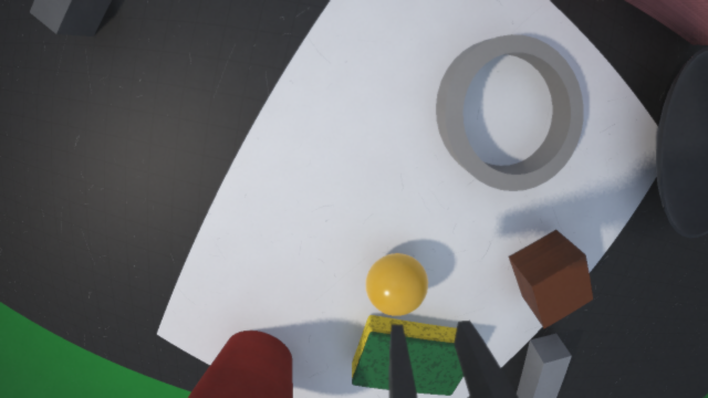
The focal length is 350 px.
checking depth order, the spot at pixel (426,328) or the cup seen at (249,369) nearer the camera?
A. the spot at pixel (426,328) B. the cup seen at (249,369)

B

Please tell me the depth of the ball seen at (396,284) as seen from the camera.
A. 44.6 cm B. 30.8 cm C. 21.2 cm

C

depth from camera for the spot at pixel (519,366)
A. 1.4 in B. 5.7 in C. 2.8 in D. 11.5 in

D

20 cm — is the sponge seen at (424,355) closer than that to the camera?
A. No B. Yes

A

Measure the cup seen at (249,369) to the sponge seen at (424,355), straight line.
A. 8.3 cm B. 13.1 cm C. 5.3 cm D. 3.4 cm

B

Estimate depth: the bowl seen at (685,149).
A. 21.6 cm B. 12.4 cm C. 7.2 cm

A

